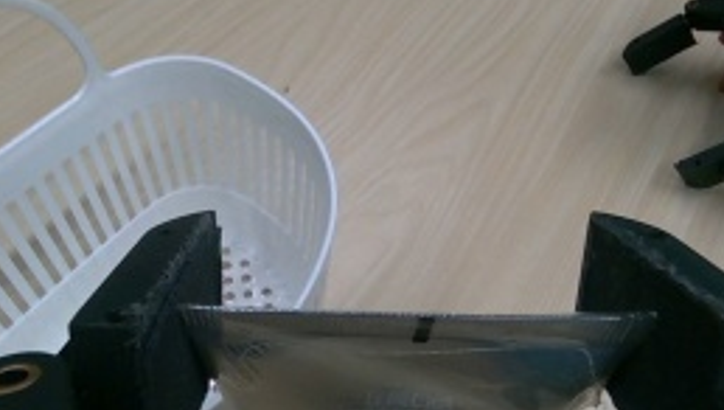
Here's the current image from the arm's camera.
How much more depth does the spot at <416, 108> have than the spot at <40, 270> (metres)?
Answer:
0.138 m.
Could you estimate how far the spot at <211, 116> is from the camera (metres)?
Answer:
0.245 m.
The spot at <472, 12> and the spot at <211, 116>: distance (metres)?
Answer:
0.254 m.
So how far away from us is the spot at <472, 12> in this picture (metres)?
Answer:
0.433 m.
what is distance of the spot at <397, 49> to the camera
Give it in metres.
Answer:
0.402 m.
From the camera's point of view, which is nearer: the spot at <296, 400> or the spot at <99, 270>?
Answer:
The spot at <296, 400>.
